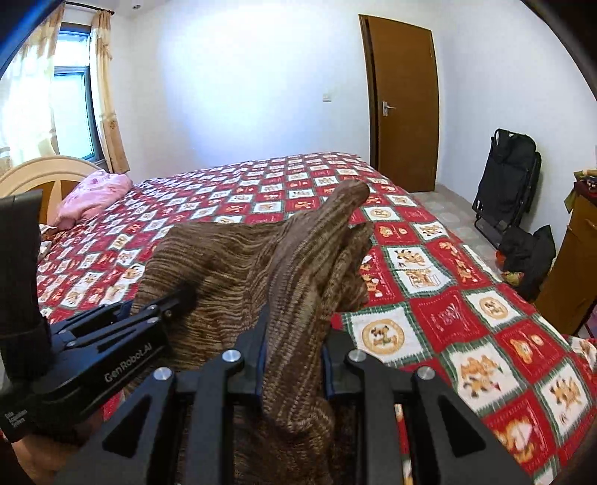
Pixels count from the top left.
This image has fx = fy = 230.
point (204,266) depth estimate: 15.6cm
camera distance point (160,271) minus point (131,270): -27.2cm
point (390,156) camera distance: 207.8cm
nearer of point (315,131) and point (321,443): point (321,443)
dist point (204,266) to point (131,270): 40.3cm
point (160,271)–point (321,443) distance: 15.2cm
